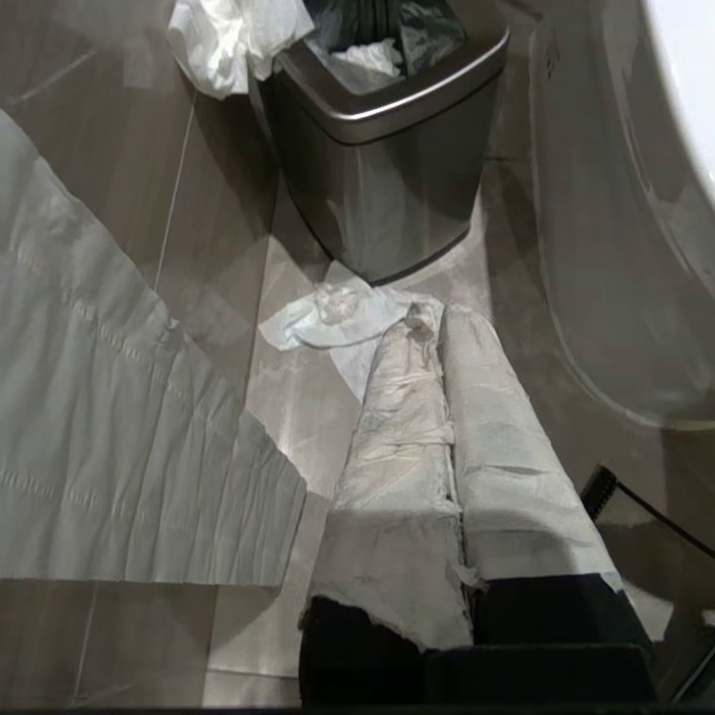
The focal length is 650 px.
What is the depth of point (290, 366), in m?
0.768
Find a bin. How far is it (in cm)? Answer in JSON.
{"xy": [382, 148], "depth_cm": 53.6}
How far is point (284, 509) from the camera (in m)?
0.559
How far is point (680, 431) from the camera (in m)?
0.736
